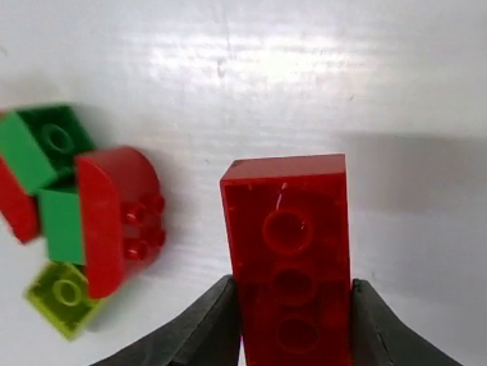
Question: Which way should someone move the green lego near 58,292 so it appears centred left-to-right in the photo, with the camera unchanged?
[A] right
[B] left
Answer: [A] right

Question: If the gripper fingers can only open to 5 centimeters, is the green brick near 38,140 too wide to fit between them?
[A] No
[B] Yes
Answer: [A] No

